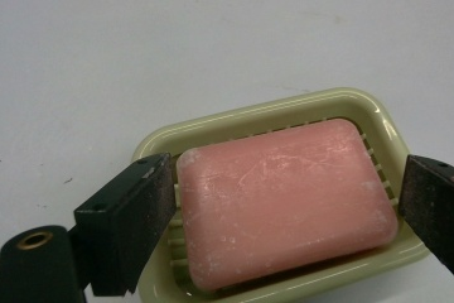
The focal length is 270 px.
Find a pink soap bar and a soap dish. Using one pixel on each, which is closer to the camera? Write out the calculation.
Pink soap bar: pixel (286, 207), depth ≈ 9.9 cm
Soap dish: pixel (346, 104), depth ≈ 13.7 cm
Depths: 9.9 < 13.7
Answer: pink soap bar
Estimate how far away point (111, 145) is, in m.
0.159
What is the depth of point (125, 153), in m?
0.157
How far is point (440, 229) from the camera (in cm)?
7.6
